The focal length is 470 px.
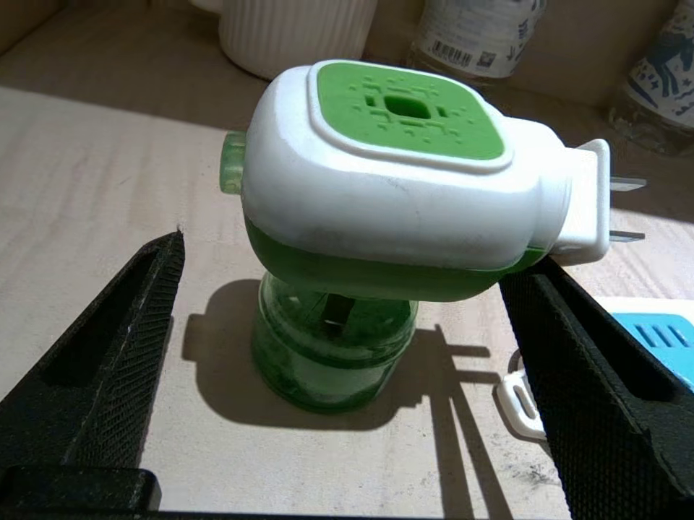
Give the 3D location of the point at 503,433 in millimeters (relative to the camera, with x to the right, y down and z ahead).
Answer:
(45, 51, 141)

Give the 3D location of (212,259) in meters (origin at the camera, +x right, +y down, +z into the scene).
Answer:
(-0.047, 0.000, 0.159)

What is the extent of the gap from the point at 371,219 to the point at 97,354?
0.053m

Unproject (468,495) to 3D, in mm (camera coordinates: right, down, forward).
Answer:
(32, 62, 124)

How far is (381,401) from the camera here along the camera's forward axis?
138 mm

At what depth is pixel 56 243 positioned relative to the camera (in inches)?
5.72

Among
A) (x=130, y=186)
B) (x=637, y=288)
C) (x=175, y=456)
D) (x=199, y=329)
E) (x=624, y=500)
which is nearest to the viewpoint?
(x=624, y=500)

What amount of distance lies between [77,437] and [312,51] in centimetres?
24.8

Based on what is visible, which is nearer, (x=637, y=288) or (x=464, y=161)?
(x=464, y=161)

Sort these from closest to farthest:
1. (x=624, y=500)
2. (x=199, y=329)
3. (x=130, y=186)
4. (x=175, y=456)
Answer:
(x=624, y=500), (x=175, y=456), (x=199, y=329), (x=130, y=186)

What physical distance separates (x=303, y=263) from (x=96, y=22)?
27.3 cm

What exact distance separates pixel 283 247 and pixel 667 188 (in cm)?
30.5

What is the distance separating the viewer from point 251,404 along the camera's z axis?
125 millimetres

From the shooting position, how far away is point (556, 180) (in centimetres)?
8.9

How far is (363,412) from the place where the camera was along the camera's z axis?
0.133m

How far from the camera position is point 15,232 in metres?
0.144

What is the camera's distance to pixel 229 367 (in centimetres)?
13.1

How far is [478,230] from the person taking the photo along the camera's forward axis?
0.272ft

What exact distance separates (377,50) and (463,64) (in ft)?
0.261

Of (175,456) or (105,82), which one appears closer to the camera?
(175,456)

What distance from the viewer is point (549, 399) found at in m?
0.095

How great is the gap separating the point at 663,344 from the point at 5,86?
277 millimetres

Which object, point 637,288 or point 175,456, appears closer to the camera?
point 175,456
